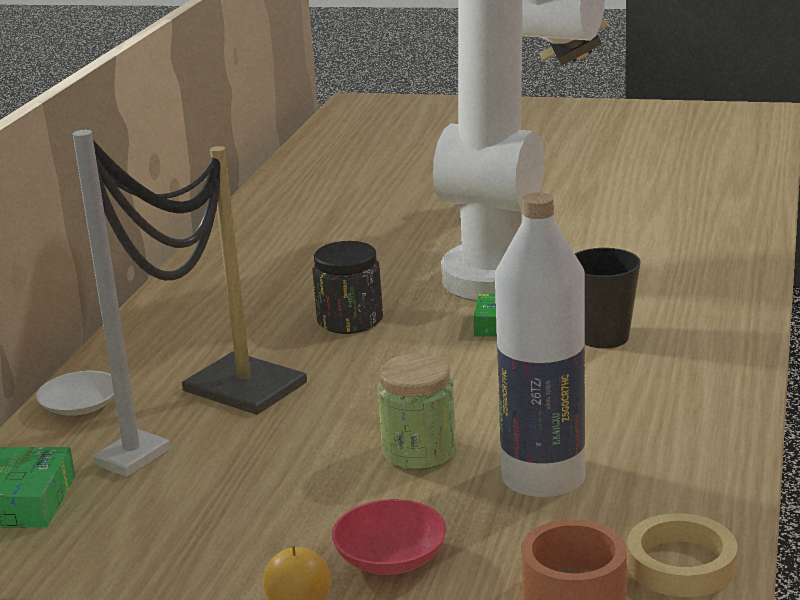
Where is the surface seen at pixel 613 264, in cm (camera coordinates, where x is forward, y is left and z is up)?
(181.9, -26.5, 4.4)

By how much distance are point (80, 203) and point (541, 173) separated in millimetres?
615

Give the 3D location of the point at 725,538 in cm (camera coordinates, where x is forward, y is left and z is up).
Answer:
(137.6, -30.6, -22.4)

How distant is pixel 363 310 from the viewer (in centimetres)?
185.8

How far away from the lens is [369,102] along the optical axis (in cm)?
277.1

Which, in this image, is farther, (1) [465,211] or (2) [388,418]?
(1) [465,211]

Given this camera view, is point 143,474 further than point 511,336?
Yes

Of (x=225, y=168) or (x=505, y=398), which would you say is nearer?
(x=505, y=398)

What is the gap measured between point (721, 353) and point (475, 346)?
299 mm

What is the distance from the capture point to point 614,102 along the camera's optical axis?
268.4 cm

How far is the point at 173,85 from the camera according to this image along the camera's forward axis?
2.216 m

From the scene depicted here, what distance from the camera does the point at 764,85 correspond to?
10.589 ft

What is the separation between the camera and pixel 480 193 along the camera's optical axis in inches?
74.41

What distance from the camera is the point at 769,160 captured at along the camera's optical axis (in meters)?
2.361

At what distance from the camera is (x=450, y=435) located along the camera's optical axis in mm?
1560

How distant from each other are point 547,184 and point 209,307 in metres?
0.632

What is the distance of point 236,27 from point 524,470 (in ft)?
3.965
